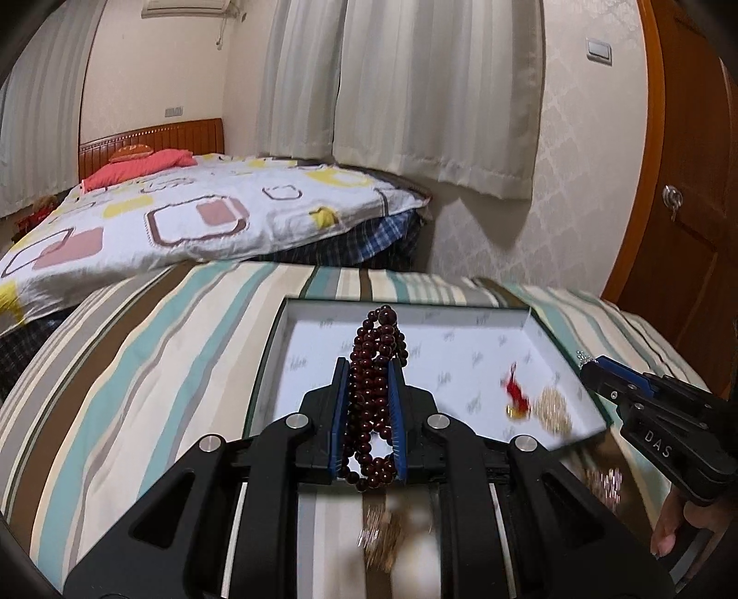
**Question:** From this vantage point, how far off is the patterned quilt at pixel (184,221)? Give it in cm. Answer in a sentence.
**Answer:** The patterned quilt at pixel (184,221) appears at a camera distance of 54.7cm.

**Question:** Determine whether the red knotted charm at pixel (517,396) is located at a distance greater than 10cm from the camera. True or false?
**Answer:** True

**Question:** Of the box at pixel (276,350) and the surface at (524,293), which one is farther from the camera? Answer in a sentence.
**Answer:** In this photo, of the surface at (524,293) and the box at pixel (276,350), the more distant one is the surface at (524,293).

